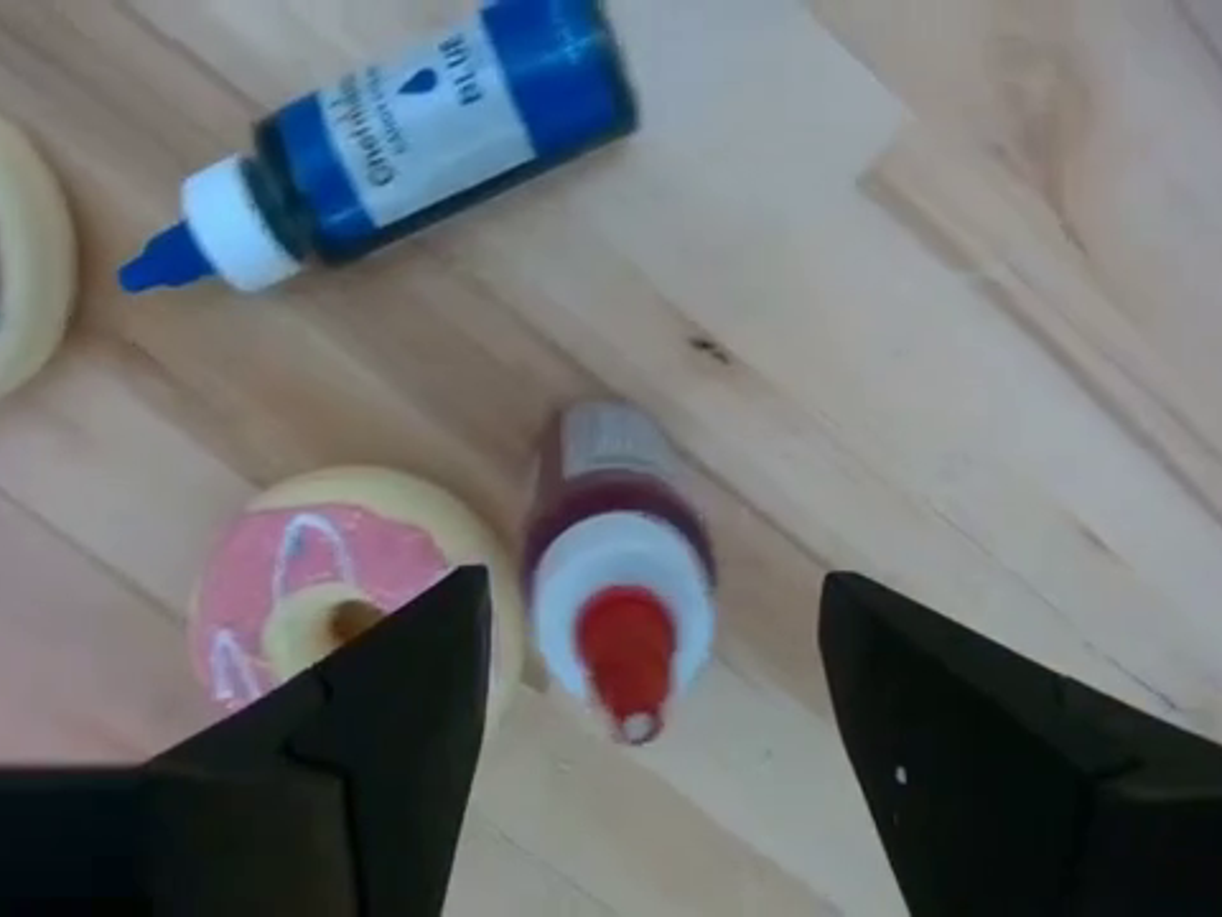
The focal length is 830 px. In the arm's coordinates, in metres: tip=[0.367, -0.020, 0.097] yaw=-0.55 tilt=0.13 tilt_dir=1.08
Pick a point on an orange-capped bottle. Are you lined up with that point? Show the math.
Orange-capped bottle: pixel (617, 543)
Where the gripper would land: (654, 566)
Offset right in the image ≈ -0.005 m
Offset up in the image ≈ 0.003 m
Image right, in the arm's axes = (cos(yaw), sin(yaw)) = (cos(-0.55), sin(-0.55)) = (0.853, -0.523)
Image up, in the arm's axes = (-sin(yaw), cos(yaw)) = (0.523, 0.853)
Move = offset right · image right + offset up · image up = -0.005 · (0.853, -0.523) + 0.003 · (0.523, 0.853) = (-0.003, 0.005) m
Goal = tip + move = (0.367, -0.020) + (-0.003, 0.005) = (0.364, -0.015) m
Length of the move = √((-0.003)² + 0.005²) = 0.006 m
Lined up (within 0.02 m)? 0.006 < 0.02, so yes
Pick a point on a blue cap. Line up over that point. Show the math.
Blue cap: pixel (169, 266)
Where the gripper would land: (654, 566)
Offset right in the image ≈ -0.102 m
Offset up in the image ≈ 0.044 m
Image right, in the arm's axes = (cos(yaw), sin(yaw)) = (cos(-0.55), sin(-0.55)) = (0.853, -0.523)
Image up, in the arm's axes = (-sin(yaw), cos(yaw)) = (0.523, 0.853)
Move = offset right · image right + offset up · image up = -0.102 · (0.853, -0.523) + 0.044 · (0.523, 0.853) = (-0.064, 0.091) m
Goal = tip + move = (0.367, -0.020) + (-0.064, 0.091) = (0.303, 0.071) m
Length of the move = √((-0.064)² + 0.091²) = 0.111 m
Lined up already (within 0.02 m)? 0.111 ≥ 0.02, so no
